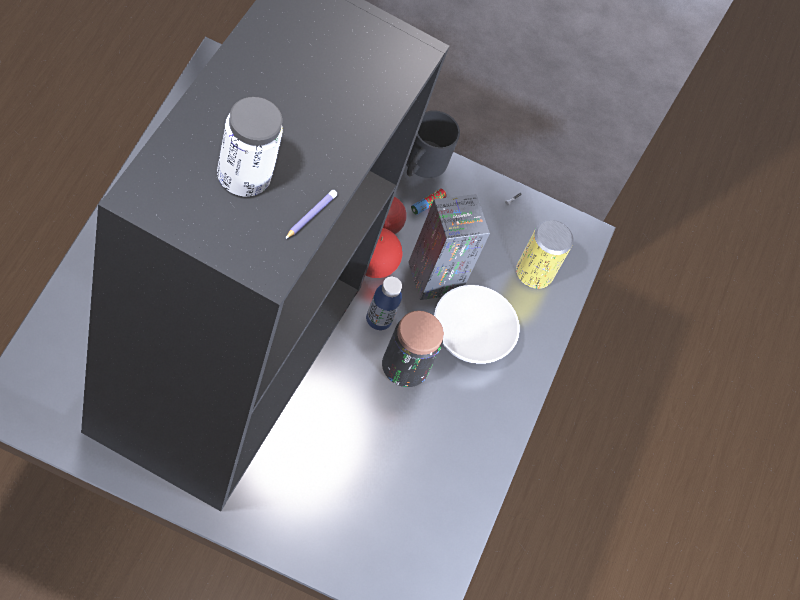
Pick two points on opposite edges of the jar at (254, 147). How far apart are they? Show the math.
Actual size ≈ 6.4 cm
Edge pixels: (222, 141), (277, 152)
Size in the image = √((277 - 222)² + (152 - 141)²) = 56 px
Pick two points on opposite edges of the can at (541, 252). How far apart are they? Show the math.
Actual size ≈ 6.2 cm
Edge pixels: (527, 245), (561, 263)
Size in the image = √((561 - 527)² + (263 - 245)²) = 38 px
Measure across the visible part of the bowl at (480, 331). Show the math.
Actual size ≈ 13.1 cm
Edge pixels: (466, 285), (489, 361)
Size in the image = √((489 - 466)² + (361 - 285)²) = 79 px
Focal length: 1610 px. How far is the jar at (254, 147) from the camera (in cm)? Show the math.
Depth = focal length × actual size / size in the image = 1610 × 6.4 / 56 = 184.0 cm
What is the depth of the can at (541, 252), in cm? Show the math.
Depth = focal length × actual size / size in the image = 1610 × 6.2 / 38 = 262.7 cm
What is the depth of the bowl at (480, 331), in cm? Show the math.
Depth = focal length × actual size / size in the image = 1610 × 13.1 / 79 = 267.0 cm
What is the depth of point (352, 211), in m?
2.32
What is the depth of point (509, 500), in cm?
340.2
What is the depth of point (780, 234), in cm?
389.3
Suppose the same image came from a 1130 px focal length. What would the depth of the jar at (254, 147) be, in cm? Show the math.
Depth = focal length × actual size / size in the image = 1130 × 6.4 / 56 = 129.1 cm
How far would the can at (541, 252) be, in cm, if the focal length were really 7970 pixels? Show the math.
Depth = focal length × actual size / size in the image = 7970 × 6.2 / 38 = 1300.4 cm
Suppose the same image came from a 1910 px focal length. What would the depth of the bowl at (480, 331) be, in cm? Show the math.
Depth = focal length × actual size / size in the image = 1910 × 13.1 / 79 = 316.7 cm
